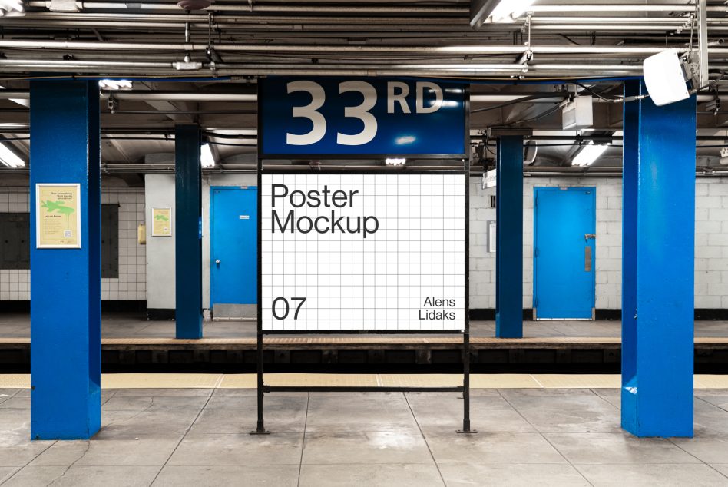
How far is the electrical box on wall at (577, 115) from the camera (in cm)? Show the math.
Edge pixels: (578, 96), (578, 129)
Physical size ~ 30.5 cm
Size in pixels = 129 - 96 = 33 px
Focal length ~ 630 px
Distance from the camera = focal length * physical size / size in pixels = 630 * 30.5 / 33 = 582.3 cm
